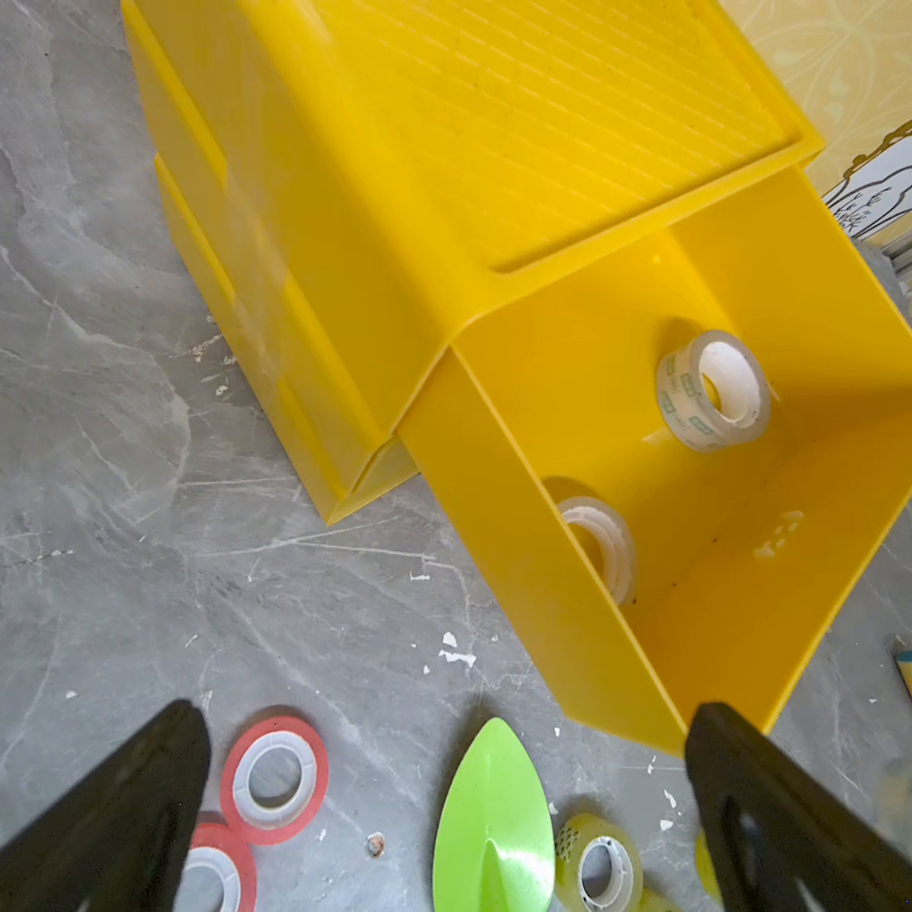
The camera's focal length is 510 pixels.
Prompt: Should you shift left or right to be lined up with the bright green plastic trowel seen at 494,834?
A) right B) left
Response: A

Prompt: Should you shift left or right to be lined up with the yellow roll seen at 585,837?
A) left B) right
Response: B

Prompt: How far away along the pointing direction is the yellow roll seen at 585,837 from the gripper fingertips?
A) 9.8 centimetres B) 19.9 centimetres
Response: A

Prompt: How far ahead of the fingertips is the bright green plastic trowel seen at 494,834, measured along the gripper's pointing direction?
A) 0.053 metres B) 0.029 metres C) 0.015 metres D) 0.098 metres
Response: D

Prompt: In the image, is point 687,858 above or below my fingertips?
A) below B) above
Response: A

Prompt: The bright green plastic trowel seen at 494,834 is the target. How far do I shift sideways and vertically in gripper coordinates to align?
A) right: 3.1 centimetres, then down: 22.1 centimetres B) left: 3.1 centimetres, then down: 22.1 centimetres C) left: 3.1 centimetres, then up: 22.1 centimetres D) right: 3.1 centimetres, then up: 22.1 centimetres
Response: A

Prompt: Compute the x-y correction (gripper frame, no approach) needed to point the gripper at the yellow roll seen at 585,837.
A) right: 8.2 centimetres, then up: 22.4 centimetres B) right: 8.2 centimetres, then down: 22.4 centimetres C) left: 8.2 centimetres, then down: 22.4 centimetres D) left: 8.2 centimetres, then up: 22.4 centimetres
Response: B

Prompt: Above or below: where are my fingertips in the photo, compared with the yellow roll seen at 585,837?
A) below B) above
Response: B

